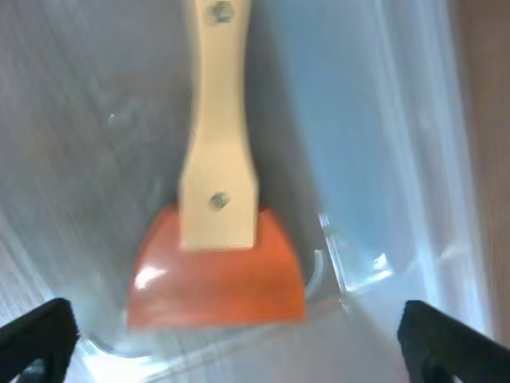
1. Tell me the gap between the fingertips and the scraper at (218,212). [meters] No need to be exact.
Approx. 0.08 metres.
